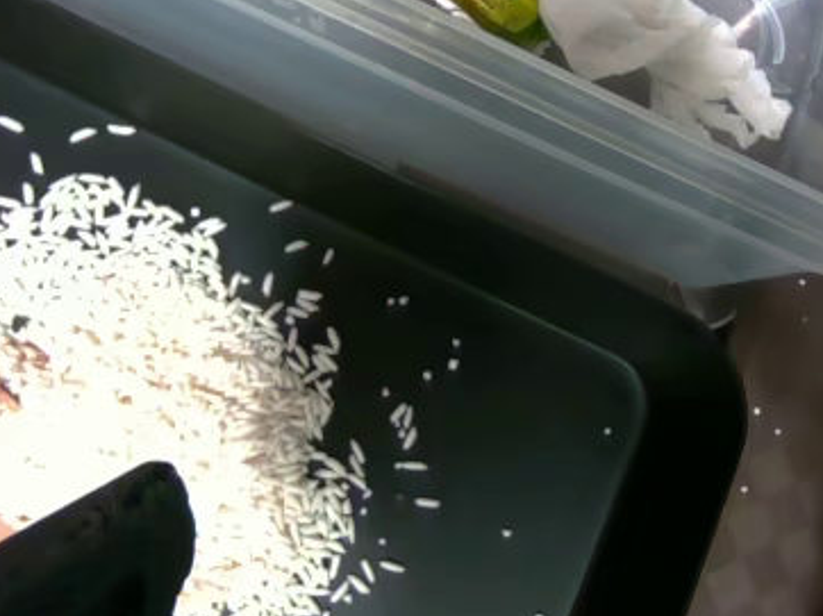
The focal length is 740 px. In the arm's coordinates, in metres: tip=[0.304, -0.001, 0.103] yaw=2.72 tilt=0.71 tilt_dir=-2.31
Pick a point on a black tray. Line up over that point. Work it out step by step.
Black tray: at (587, 360)
Going straight down, the gripper lands at: (415, 443)
Gap right in the picture ≈ 0.049 m
Gap up in the picture ≈ 0.023 m
Picture right, in the arm's axes = (cos(yaw), sin(yaw)) = (cos(2.72), sin(2.72)) = (-0.912, 0.409)
Picture up, in the arm's axes = (-sin(yaw), cos(yaw)) = (-0.409, -0.912)
Move = gap right × picture right + gap up × picture up = 0.049 × (-0.912, 0.409) + 0.023 × (-0.409, -0.912) = (-0.054, -0.001) m
Target = tip + move = (0.304, -0.001) + (-0.054, -0.001) = (0.250, -0.002) m
Length of the move = √((-0.054)² + (-0.001)²) = 0.054 m
Lined up to begin with (within 0.02 m)? 0.054 ≥ 0.02, so no
